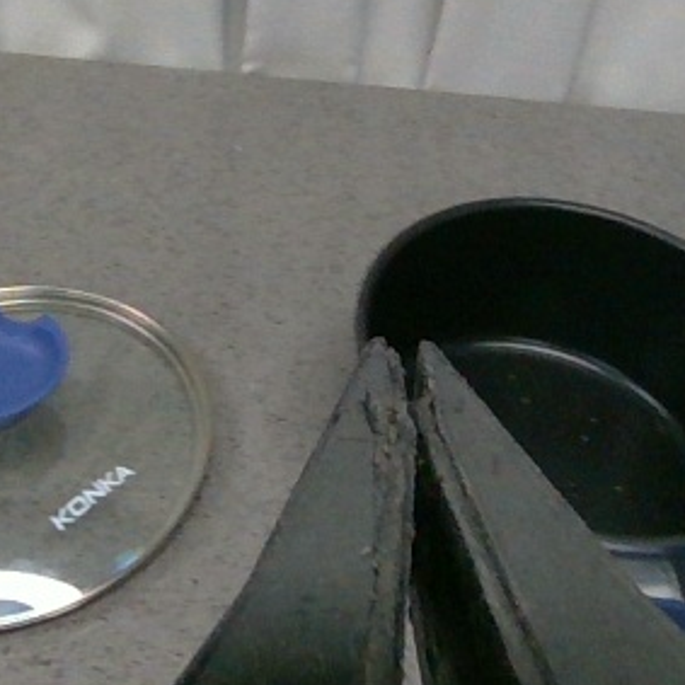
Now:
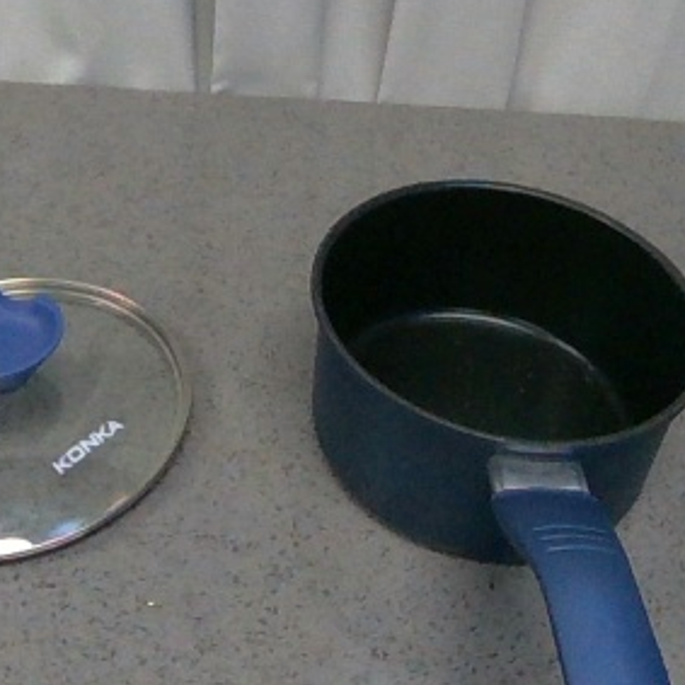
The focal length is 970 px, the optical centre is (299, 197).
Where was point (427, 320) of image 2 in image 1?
[479, 350]
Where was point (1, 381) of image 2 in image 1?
out of view
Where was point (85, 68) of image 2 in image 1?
[106, 43]
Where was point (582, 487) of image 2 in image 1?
[674, 594]
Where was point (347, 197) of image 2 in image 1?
[389, 199]
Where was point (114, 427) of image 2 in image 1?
[123, 474]
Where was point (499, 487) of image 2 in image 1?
hidden
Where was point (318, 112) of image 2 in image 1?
[358, 100]
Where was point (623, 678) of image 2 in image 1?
out of view
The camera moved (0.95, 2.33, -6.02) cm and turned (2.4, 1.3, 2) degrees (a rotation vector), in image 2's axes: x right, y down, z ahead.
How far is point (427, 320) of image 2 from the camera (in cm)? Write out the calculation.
Same point in image 1: (479, 350)
Lens distortion: small
With the camera's turn undone = (479, 350) rotated by (-2.4, -1.3, -2) degrees = (464, 385)
Shift in y = 385 - 320 = 65 px
Pixels from centre = 385 - 197 = 188 px
Depth = (focal length · move down - pixels from centre · move ahead) / shift = (970 · 2.33 - 188 · (-6.02)) / 65 = (2260.1 - (-1131.76)) / 65 = 3391.86 / 65 = 52.2 cm
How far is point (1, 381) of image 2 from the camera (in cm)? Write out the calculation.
Same point in image 1: out of view, so can't triangulate
Depth by eye ≈ 40.5 cm
